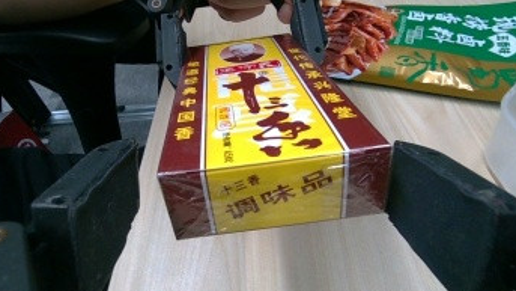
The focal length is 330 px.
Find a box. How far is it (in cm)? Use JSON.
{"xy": [276, 159], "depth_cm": 8.7}
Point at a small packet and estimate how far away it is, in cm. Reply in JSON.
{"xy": [446, 50], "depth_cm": 31.0}
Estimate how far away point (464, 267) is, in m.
0.07
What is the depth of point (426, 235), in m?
0.08
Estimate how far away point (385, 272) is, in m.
0.19
